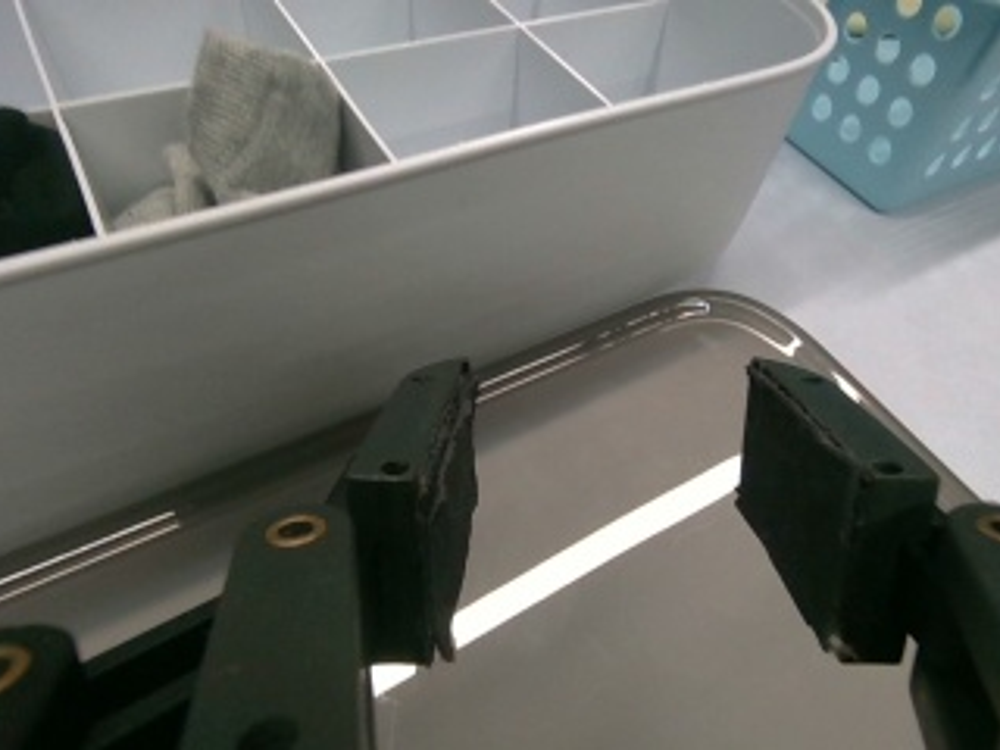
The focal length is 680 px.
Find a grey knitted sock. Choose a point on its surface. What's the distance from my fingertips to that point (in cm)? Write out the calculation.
Where the fingertips would meet: pixel (600, 420), depth ≈ 11.4 cm
Grey knitted sock: pixel (260, 114), depth ≈ 14.7 cm
Ahead = object depth − fingertip depth = 14.7 − 11.4 = 3.3 cm
Right of the fingertips ≈ -7.1 cm
Down from the fingertips ≈ -6.4 cm
Straight-line distance = √(ahead² + right² + down²) = √(3.3² + (-7.1)² + (-6.4)²) = 10.1 cm
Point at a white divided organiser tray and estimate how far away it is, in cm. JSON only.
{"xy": [101, 364], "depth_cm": 11.5}
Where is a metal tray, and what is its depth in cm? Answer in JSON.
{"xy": [639, 645], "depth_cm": 14.9}
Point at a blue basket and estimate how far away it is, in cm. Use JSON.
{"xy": [960, 85], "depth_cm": 21.4}
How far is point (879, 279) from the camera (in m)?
0.236
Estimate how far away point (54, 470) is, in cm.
12.9
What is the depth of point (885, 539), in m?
0.071
